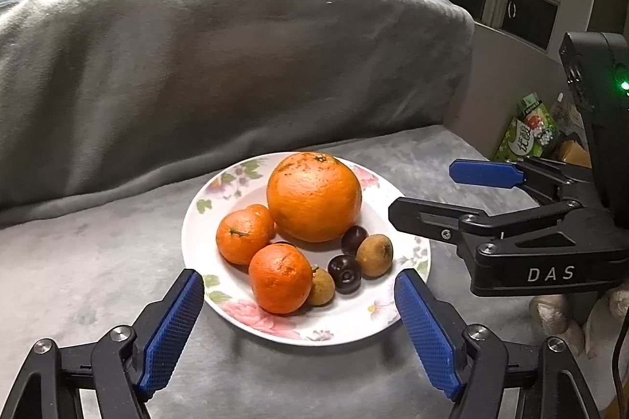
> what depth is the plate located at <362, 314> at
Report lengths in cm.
I'd say 16.9 cm.
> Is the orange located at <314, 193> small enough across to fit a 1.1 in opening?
No.
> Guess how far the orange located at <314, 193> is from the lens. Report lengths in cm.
The depth is 20.1 cm.
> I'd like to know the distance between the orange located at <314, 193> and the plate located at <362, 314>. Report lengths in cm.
My estimate is 8.5 cm.
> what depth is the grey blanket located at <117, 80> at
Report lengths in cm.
About 19.7 cm.
